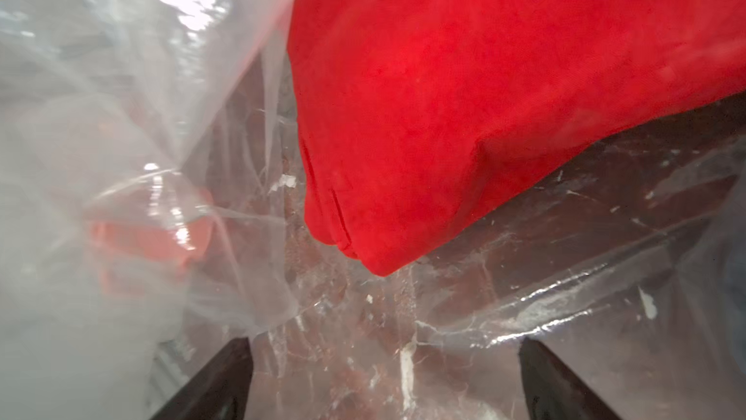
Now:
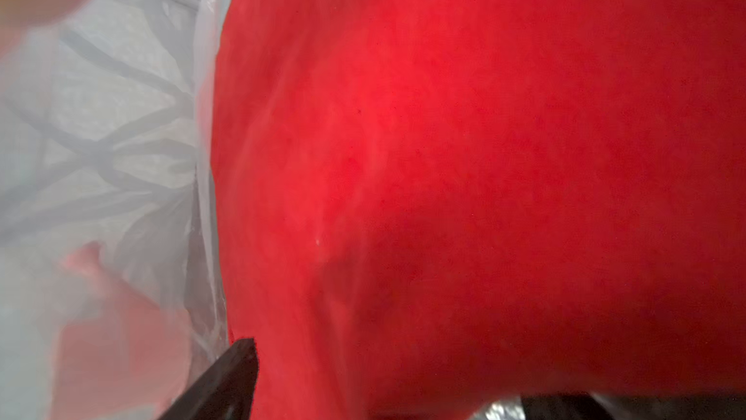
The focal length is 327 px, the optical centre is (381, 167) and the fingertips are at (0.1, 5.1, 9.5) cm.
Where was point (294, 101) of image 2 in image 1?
out of view
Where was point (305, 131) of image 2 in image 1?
[411, 9]
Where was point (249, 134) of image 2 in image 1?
[345, 14]
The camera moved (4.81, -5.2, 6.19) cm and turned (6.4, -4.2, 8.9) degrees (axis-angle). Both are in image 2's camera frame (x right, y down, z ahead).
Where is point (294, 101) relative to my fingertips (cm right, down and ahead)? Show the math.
In image 1: out of view, so can't triangulate
Depth by eye ≈ 13.7 cm
Right of the camera ≈ -3.7 cm
Down from the camera ≈ -2.6 cm
Offset = (right, down, depth) - fingertips = (-3.7, -2.6, 13.7) - (0.1, 5.1, 9.5) = (-3.8, -7.7, 4.2) cm
Between the fingers? no
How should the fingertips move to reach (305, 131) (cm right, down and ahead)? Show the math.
In image 1: (411, 9)
Lens distortion: small
With the camera's turn undone = (411, 9) rotated by (-6.4, 4.2, -8.9) degrees = (412, 47)
Shift in x = 412 - 305 = 107 px
Pixels from centre = 412 - 381 = 31 px
Depth = (focal length * move right - pixels from centre * move ahead) / shift = (327 * 4.81 - 31 * 6.19) / 107 = (1572.87 - 191.89) / 107 = 1380.98 / 107 = 12.9 cm
Right of the camera = (x - centre x) * depth / focal length = (305 - 381) * 12.9 / 327 = -3.0 cm
Down from the camera = (y - centre y) * depth / focal length = (131 - 167) * 12.9 / 327 = -1.4 cm
Offset = (right, down, depth) - fingertips = (-3.0, -1.4, 12.9) - (0.1, 5.1, 9.5) = (-3.1, -6.5, 3.4) cm
Between the fingers? no
